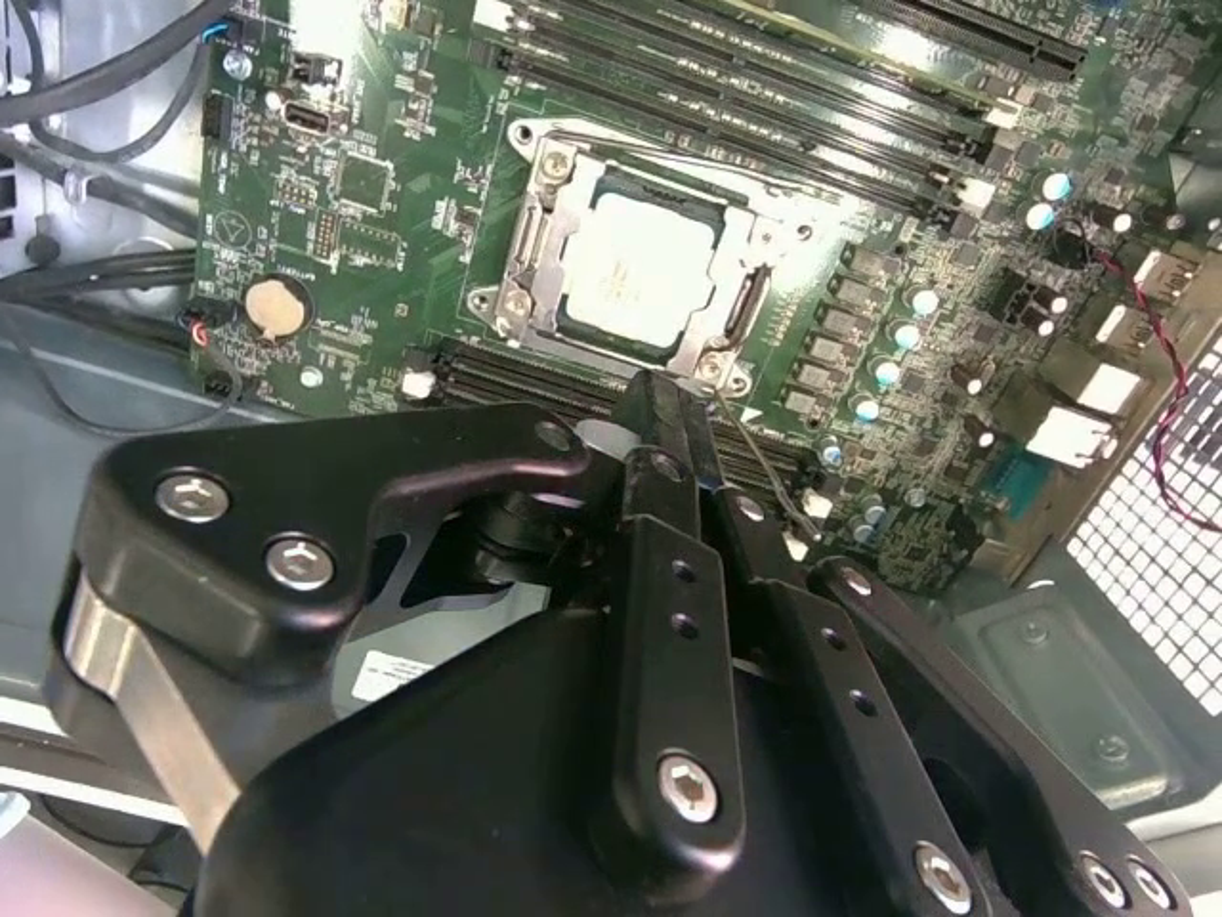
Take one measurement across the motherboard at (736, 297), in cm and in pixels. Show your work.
Real size ≈ 32.7 cm
Edges: (193, 297), (1180, 297)
Size in pixels = 1180 - 193 = 987 px
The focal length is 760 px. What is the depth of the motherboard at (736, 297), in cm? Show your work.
Distance from the camera = focal length · real size / size in pixels = 760 · 32.7 / 987 = 25.2 cm
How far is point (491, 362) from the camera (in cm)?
27.0
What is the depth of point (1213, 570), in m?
0.201
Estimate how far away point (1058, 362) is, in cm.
25.5
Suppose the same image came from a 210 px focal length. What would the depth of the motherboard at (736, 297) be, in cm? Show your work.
Distance from the camera = focal length · real size / size in pixels = 210 · 32.7 / 987 = 7.0 cm
